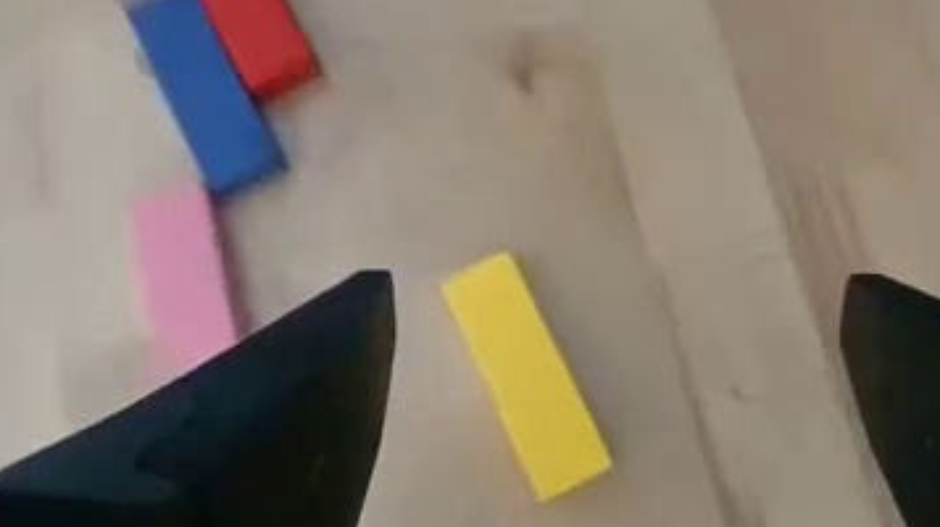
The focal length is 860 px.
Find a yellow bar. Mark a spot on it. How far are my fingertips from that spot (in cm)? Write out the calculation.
Where the fingertips would meet: pixel (620, 326), depth ≈ 11.0 cm
Yellow bar: pixel (527, 378), depth ≈ 25.8 cm
Forward = object depth − fingertip depth = 25.8 − 11.0 = 14.8 cm
Right of the fingertips ≈ -1.4 cm
Down from the fingertips ≈ 4.2 cm
Straight-line distance = √(forward² + right² + down²) = √(14.8² + (-1.4)² + 4.2²) = 15.4 cm
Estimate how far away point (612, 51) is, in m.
0.306
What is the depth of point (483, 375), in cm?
26.8
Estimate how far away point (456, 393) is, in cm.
26.8
